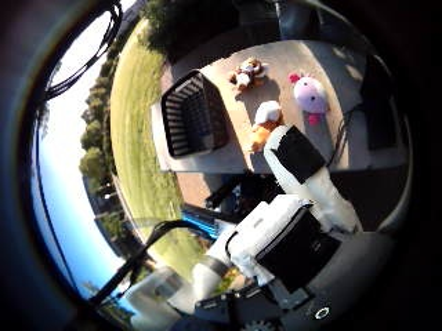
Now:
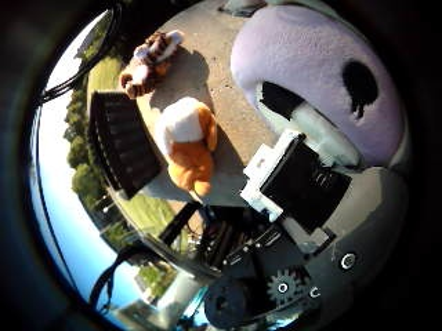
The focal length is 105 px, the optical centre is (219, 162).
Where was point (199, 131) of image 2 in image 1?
[277, 118]
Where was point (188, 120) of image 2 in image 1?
[276, 111]
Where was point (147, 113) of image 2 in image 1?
[230, 103]
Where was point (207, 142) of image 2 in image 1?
[279, 124]
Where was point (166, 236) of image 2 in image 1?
[213, 199]
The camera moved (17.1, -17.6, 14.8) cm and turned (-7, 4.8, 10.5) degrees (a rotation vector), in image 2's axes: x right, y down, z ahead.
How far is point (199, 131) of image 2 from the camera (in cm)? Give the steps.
Match in image 1: (277, 118)
Lens distortion: too large to triangulate
Estimated depth ≈ 15.6 cm
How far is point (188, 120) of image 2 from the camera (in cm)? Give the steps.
Match in image 1: (276, 111)
Lens distortion: too large to triangulate
Estimated depth ≈ 13.8 cm
